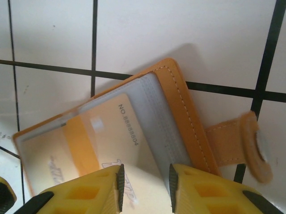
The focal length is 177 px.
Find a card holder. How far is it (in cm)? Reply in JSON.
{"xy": [178, 111], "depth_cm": 9.0}
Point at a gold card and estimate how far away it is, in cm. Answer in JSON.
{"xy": [116, 129], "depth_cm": 10.3}
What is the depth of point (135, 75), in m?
0.104
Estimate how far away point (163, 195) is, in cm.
9.9
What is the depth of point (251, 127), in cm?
8.4
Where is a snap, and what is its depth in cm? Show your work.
Location: (250, 142)
Opposite edges: (247, 114), (264, 182)
Apparent size = sqrt((264 - 247)^2 + (182 - 114)^2) = 70 px
True size: about 3.5 cm
Distance from the camera = focal length * true size / apparent size = 177 * 3.5 / 70 = 8.8 cm
